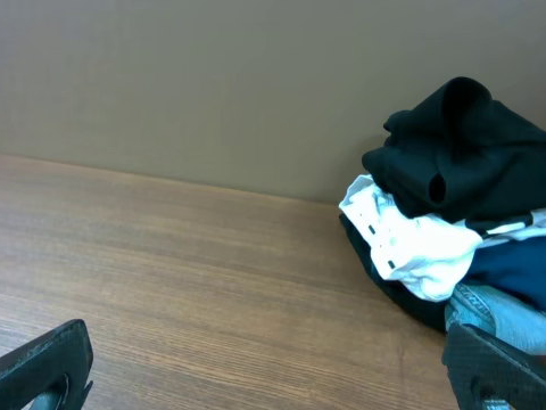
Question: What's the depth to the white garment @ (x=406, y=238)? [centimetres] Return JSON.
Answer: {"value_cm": 37.9}

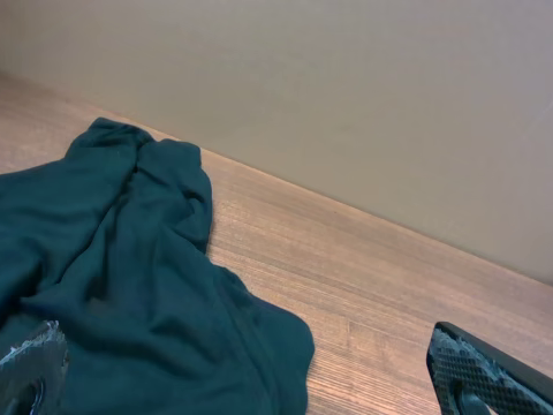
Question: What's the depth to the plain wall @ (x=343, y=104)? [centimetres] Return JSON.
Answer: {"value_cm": 55.8}

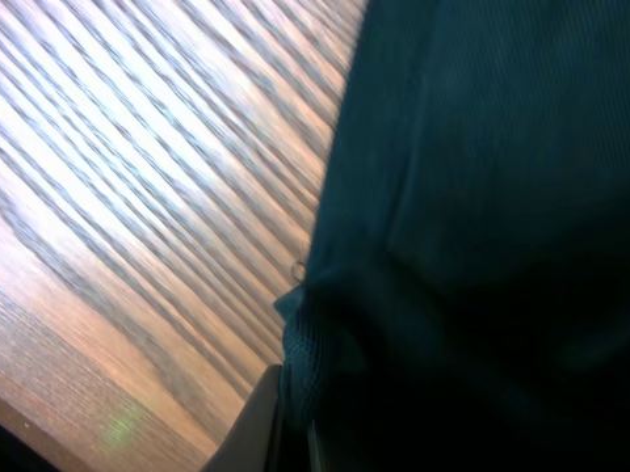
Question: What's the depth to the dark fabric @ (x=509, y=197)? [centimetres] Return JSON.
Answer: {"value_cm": 10.5}

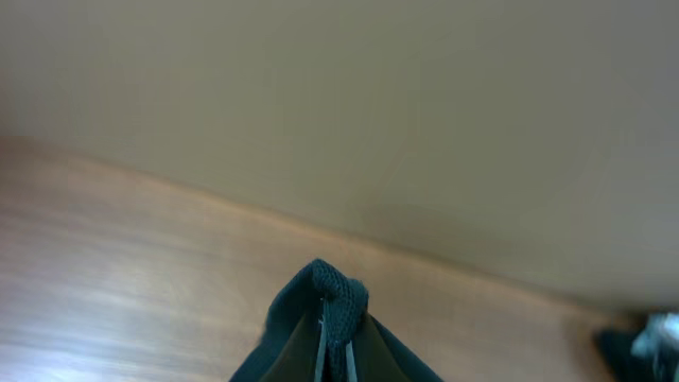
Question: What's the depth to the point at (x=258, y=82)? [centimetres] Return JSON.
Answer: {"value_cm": 37.8}

